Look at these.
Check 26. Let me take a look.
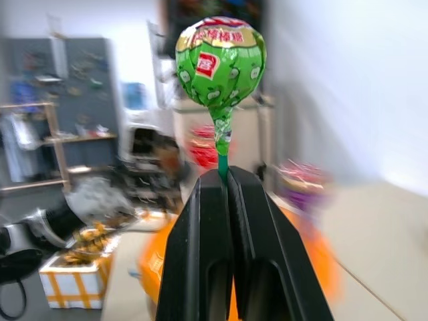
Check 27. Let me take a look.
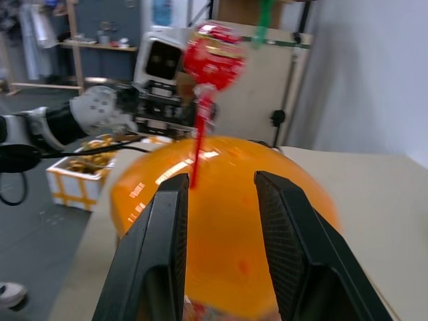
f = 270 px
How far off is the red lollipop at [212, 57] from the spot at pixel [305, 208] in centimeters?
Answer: 8.5
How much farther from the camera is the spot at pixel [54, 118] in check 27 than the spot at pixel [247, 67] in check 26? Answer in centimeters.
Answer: 23.5
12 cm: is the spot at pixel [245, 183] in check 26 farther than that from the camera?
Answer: no
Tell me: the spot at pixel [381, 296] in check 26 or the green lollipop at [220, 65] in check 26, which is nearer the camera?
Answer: green lollipop at [220, 65] in check 26
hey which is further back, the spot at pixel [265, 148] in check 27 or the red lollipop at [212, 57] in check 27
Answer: spot at pixel [265, 148] in check 27
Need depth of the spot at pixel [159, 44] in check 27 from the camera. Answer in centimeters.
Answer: 27.5
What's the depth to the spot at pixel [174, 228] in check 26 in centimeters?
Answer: 6.8
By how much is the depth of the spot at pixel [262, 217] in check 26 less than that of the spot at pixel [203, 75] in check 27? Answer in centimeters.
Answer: 6.0
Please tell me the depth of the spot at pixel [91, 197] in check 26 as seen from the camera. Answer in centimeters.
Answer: 37.2
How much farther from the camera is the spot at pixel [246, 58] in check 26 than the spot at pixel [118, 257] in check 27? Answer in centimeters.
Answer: 3.5
